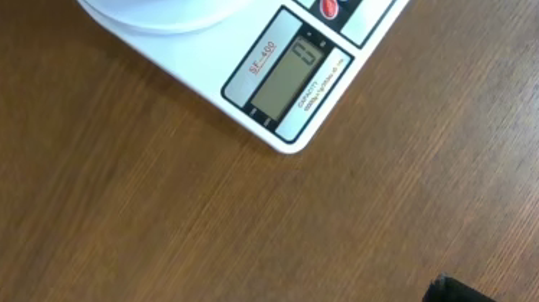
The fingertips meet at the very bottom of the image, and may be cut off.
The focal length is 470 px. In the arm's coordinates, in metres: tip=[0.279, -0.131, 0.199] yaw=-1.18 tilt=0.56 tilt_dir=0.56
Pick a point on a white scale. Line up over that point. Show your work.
White scale: pixel (263, 38)
Going straight down, the gripper lands at: (243, 216)
Offset right in the picture: about 0.012 m
Offset up in the picture: about 0.110 m
Picture right, in the arm's axes = (cos(yaw), sin(yaw)) = (cos(-1.18), sin(-1.18)) = (0.381, -0.925)
Picture up, in the arm's axes = (-sin(yaw), cos(yaw)) = (0.925, 0.381)
Move = offset right * picture right + offset up * picture up = 0.012 * (0.381, -0.925) + 0.110 * (0.925, 0.381) = (0.106, 0.031) m
New position = tip + move = (0.279, -0.131) + (0.106, 0.031) = (0.385, -0.100) m
Length of the move = sqrt(0.106^2 + 0.031^2) = 0.110 m
Lined up already (within 0.02 m)? 0.110 >= 0.02, so no
